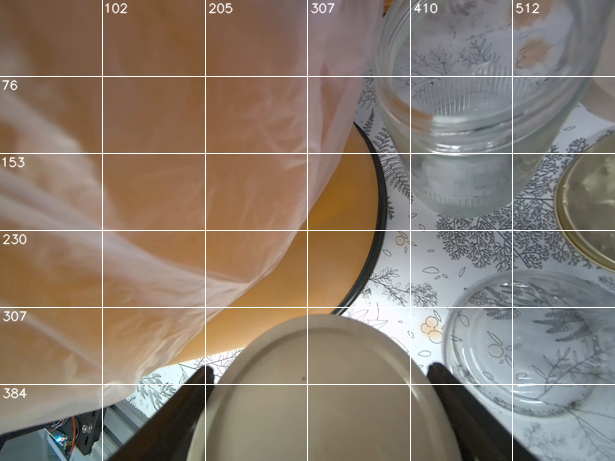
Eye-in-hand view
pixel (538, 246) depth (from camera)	16.7 cm.
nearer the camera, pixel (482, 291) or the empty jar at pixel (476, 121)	The empty jar at pixel (476, 121).
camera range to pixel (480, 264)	18.2 cm.
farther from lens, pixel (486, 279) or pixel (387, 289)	Pixel (387, 289).
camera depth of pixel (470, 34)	21.4 cm.
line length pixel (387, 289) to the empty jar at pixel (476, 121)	14.2 cm.
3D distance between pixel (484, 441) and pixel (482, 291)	14.3 cm.
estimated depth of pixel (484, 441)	6.1 cm.
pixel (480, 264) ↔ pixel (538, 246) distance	3.6 cm.
